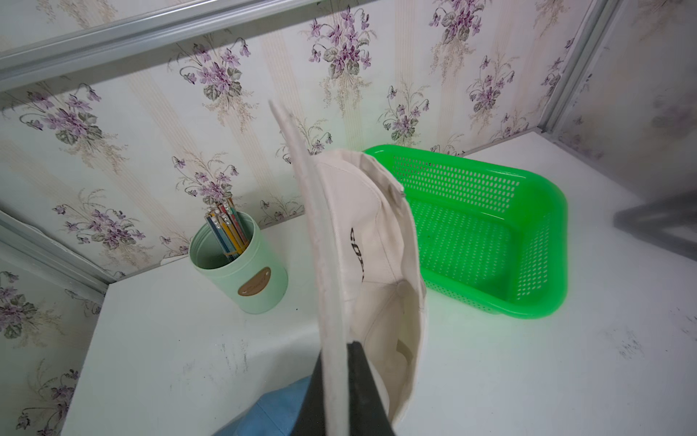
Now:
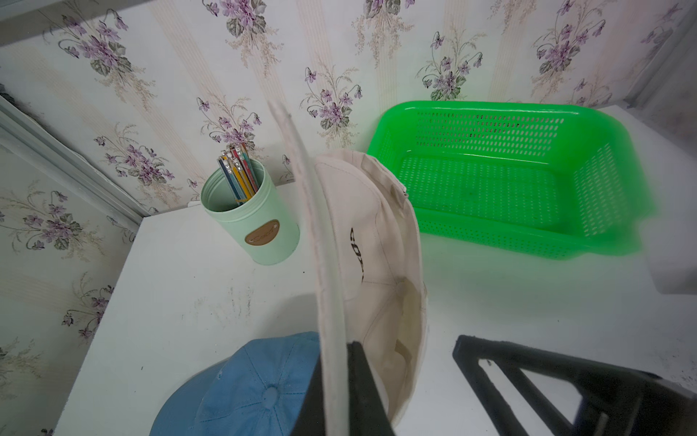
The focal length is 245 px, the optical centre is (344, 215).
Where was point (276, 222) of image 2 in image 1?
[267, 270]
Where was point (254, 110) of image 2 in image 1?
[231, 162]
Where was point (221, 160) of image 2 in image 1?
[209, 217]
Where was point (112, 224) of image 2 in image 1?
[72, 297]
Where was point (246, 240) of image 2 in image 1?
[239, 292]
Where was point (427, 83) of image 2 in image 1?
[387, 126]
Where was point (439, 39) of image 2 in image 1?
[393, 91]
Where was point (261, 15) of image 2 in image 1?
[237, 81]
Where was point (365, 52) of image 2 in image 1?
[332, 106]
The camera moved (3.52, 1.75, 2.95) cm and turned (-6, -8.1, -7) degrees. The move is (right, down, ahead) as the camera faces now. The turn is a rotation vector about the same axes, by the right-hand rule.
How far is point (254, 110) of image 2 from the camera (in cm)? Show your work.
Same point in image 1: (231, 162)
Lens distortion: small
Corrected for the turn = (231, 162) rotated by (6, 8.1, 7) degrees = (276, 127)
Disparity in x = 276 - 254 = 22 px
Pixels from centre = 276 - 344 = -68 px
Depth = (focal length · move right - pixels from centre · move ahead) / disparity = (245 · 3.52 - (-68) · 2.95) / 22 = (862.4 - (-200.6)) / 22 = 1063 / 22 = 48.3 cm
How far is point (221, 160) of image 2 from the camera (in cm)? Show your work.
Same point in image 1: (209, 217)
Lens distortion: small
Corrected for the turn = (209, 217) rotated by (6, 8.1, 7) degrees = (252, 178)
Disparity in x = 252 - 221 = 31 px
Pixels from centre = 252 - 344 = -92 px
Depth = (focal length · move right - pixels from centre · move ahead) / disparity = (245 · 3.52 - (-92) · 2.95) / 31 = (862.4 - (-271.4)) / 31 = 1133.8 / 31 = 36.6 cm
